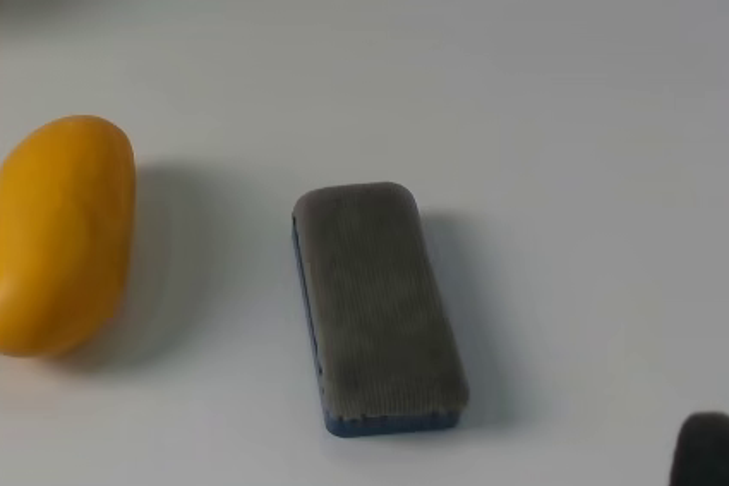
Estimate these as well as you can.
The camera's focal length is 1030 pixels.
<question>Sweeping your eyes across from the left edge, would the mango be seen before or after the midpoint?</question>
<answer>before</answer>
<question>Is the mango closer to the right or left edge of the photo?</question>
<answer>left</answer>
